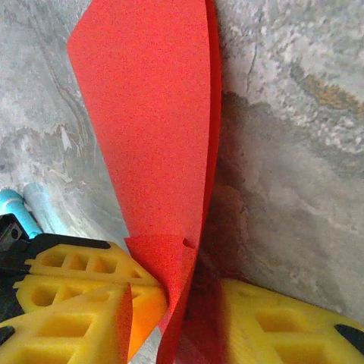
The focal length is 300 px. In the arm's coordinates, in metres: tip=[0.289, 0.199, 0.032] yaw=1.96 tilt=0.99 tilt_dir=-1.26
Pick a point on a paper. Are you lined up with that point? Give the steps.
Paper: at (155, 129)
Where the gripper would land if lowered straight down: (217, 272)
Gap right in the picture ≈ -0.030 m
Gap up in the picture ≈ 0.046 m
Picture right, in the arm's axes = (cos(yaw), sin(yaw)) = (cos(1.96), sin(1.96)) = (-0.379, 0.925)
Picture up, in the arm's axes = (-sin(yaw), cos(yaw)) = (-0.925, -0.379)
Move = gap right × picture right + gap up × picture up = -0.030 × (-0.379, 0.925) + 0.046 × (-0.925, -0.379) = (-0.031, -0.045) m
New position = tip + move = (0.289, 0.199) + (-0.031, -0.045) = (0.258, 0.154) m
Length of the move = √((-0.031)² + (-0.045)²) = 0.055 m
Lined up (within 0.02 m)? 0.055 ≥ 0.02, so no
